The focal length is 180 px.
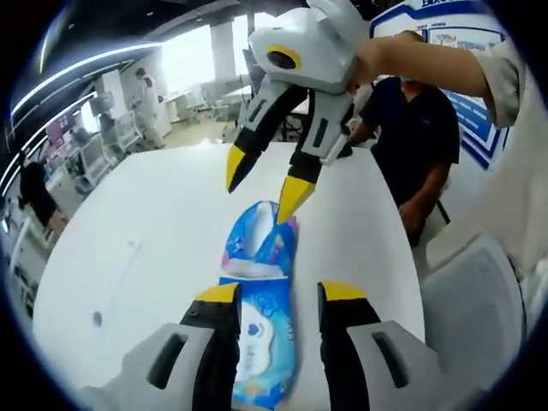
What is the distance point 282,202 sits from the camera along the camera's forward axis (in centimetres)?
15.6

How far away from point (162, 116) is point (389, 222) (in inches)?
163.99

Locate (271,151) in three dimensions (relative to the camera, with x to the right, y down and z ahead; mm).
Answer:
(-30, -165, 559)

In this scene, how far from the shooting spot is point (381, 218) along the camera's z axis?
338mm

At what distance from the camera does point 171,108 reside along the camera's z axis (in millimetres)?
3379

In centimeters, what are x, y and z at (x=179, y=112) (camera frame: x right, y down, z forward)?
(-252.3, -227.8, 358.3)

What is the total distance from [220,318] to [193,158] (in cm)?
61.2

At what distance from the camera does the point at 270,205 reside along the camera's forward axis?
0.297 metres

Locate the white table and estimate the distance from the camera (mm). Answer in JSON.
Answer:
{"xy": [154, 240], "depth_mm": 318}

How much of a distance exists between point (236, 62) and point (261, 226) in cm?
470.1

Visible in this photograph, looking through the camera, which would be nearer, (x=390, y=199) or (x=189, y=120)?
(x=390, y=199)

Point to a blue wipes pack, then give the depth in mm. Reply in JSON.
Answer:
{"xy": [264, 334], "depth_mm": 167}

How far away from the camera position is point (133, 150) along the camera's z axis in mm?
2317

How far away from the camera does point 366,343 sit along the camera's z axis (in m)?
0.046

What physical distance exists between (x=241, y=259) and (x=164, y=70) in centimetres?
559.8

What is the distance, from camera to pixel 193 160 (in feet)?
1.829

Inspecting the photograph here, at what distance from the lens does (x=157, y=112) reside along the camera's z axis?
2.577 m

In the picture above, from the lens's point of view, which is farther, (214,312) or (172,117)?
(172,117)

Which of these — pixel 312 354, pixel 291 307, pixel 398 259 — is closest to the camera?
pixel 312 354
